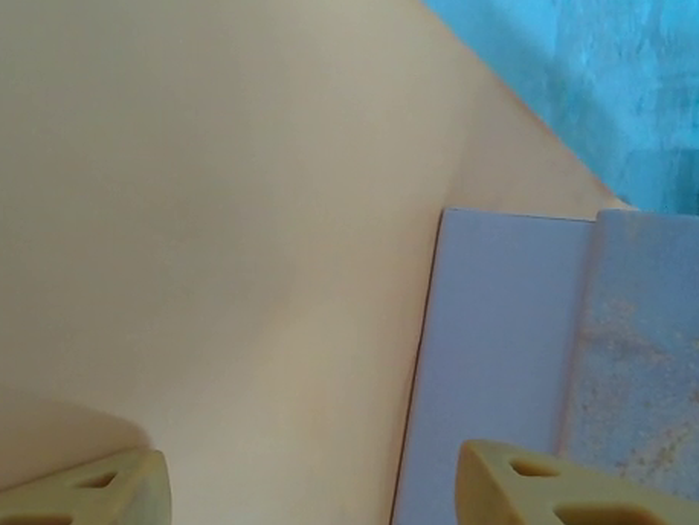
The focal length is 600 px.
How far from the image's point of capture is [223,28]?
0.095 m

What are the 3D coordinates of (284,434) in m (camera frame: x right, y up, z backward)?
(-0.013, -0.035, -0.122)

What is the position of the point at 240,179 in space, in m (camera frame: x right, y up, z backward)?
(-0.019, 0.015, -0.103)

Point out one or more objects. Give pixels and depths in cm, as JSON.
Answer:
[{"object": "box", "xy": [675, 350], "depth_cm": 11.7}]

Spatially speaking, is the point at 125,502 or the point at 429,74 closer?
the point at 125,502

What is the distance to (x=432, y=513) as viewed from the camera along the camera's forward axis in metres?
0.151

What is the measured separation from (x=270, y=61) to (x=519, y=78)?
4.15 inches

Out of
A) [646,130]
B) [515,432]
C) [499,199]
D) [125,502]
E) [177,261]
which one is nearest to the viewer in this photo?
[125,502]

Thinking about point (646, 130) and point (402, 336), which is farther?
point (646, 130)

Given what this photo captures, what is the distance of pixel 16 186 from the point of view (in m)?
0.073

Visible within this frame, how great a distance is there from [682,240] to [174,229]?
0.312 ft

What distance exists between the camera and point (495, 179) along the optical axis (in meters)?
0.181

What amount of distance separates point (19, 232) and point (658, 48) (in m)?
0.316

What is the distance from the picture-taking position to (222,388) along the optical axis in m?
0.106

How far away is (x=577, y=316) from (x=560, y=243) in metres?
0.016

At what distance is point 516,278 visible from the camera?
0.450ft

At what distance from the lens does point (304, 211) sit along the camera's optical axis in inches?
4.61

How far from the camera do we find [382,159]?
135 mm
